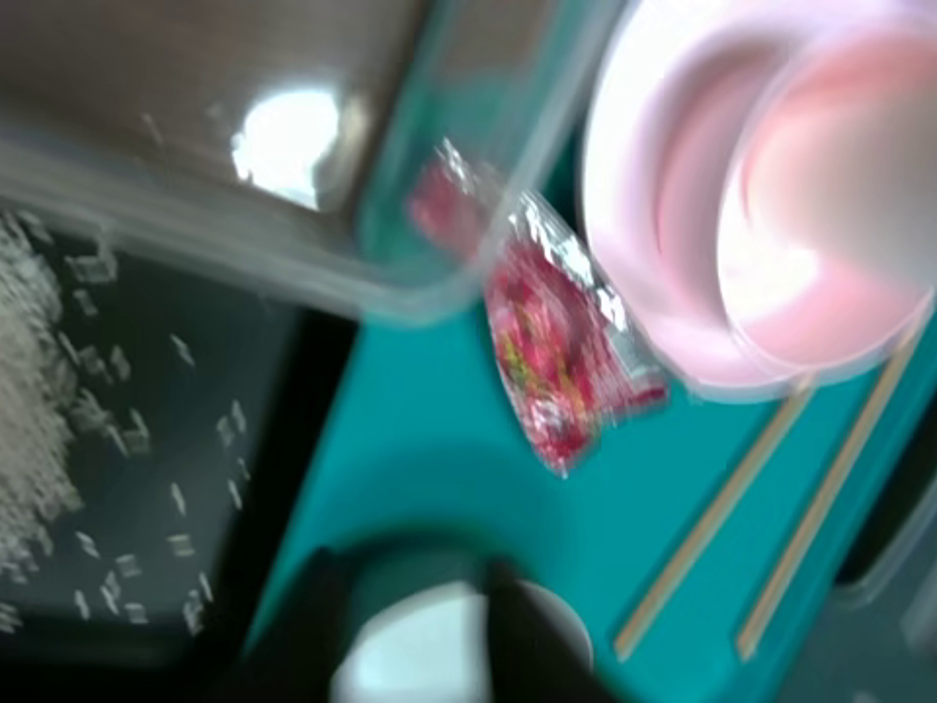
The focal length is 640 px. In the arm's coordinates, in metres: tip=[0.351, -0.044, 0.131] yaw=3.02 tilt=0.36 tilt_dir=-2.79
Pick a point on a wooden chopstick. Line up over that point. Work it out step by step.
Wooden chopstick: pixel (733, 491)
Spot straight below the gripper: (287, 342)
Gap right in the image ≈ 0.213 m
Gap up in the image ≈ -0.094 m
Image right, in the arm's axes = (cos(yaw), sin(yaw)) = (cos(3.02), sin(3.02)) = (-0.993, 0.121)
Image up, in the arm's axes = (-sin(yaw), cos(yaw)) = (-0.121, -0.993)
Move = gap right · image right + gap up · image up = 0.213 · (-0.993, 0.121) + (-0.094) · (-0.121, -0.993) = (-0.200, 0.119) m
New position = tip + move = (0.351, -0.044) + (-0.200, 0.119) = (0.151, 0.075) m
Distance to move = √((-0.200)² + 0.119²) = 0.233 m
Already lined up (within 0.02 m)? 0.233 ≥ 0.02, so no
